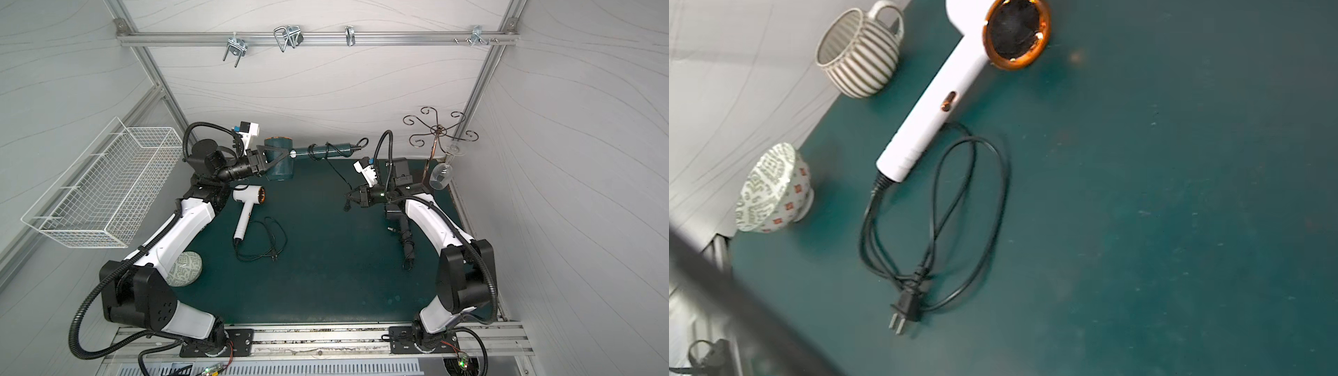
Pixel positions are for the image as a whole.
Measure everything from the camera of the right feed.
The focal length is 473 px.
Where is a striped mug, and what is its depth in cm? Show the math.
Pixel: (859, 60)
Endpoints: (837, 18), (893, 74)
Size in pixels = sqrt((893 - 837)**2 + (74 - 18)**2) = 79 px
Real size ~ 11.1 cm
Depth = focal length * real size / size in pixels = 473 * 11.1 / 79 = 66.5 cm
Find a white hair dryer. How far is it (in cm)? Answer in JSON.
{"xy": [951, 78], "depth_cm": 51.3}
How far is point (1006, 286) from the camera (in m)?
0.395
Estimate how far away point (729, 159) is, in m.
0.733
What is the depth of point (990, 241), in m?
0.424
